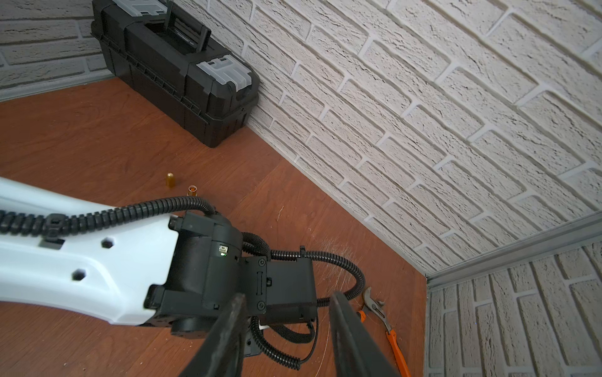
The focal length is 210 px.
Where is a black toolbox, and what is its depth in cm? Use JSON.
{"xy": [161, 51], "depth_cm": 49.8}
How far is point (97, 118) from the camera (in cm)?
52.5
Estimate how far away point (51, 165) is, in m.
0.43
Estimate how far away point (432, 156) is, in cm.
53.1
